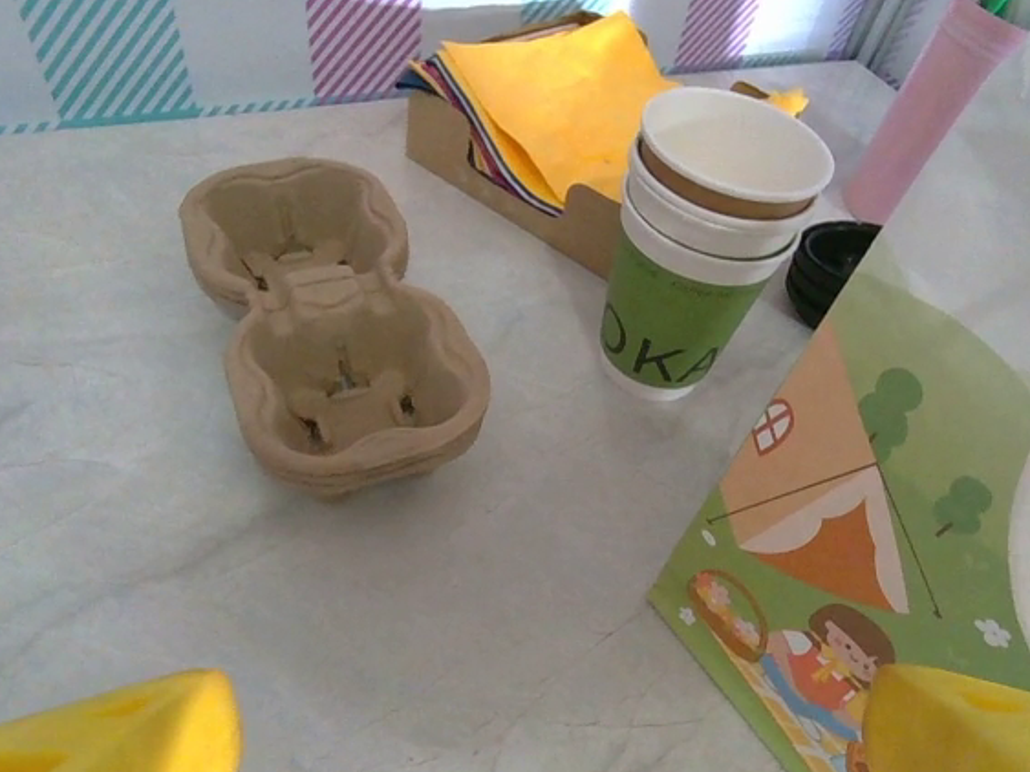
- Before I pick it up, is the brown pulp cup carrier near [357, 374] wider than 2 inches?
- yep
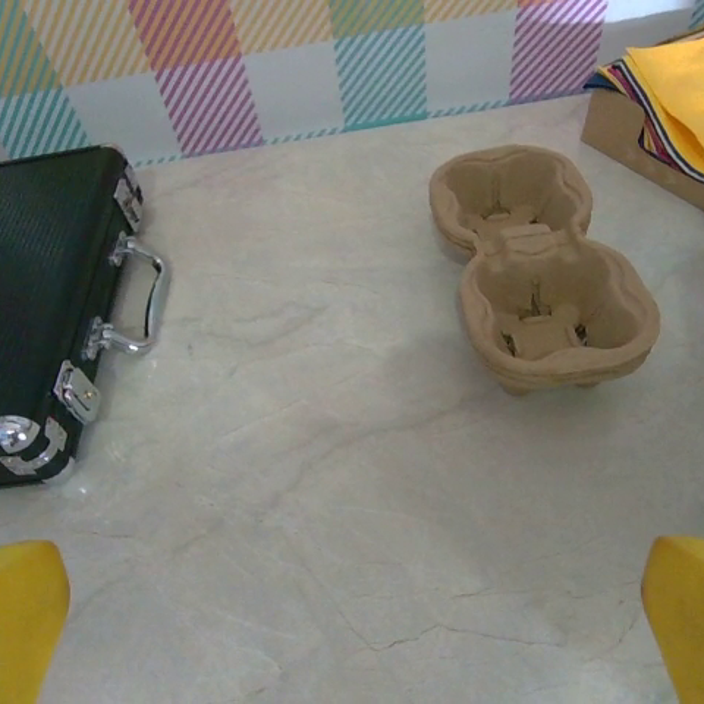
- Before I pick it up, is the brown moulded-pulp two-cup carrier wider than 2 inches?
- yep
